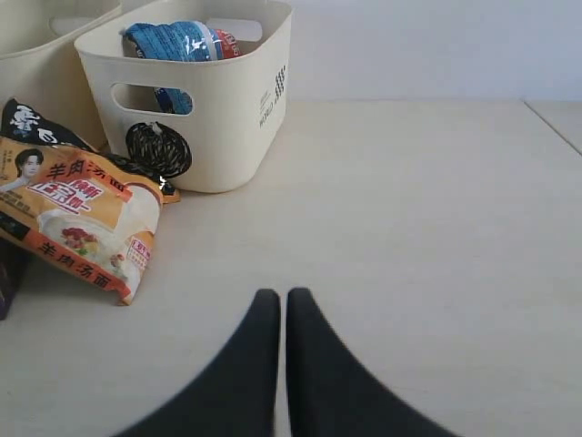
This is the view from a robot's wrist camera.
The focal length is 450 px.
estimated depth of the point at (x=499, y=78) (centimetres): 64.4
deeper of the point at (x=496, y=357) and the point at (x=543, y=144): point at (x=543, y=144)
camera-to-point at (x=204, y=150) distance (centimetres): 42.8
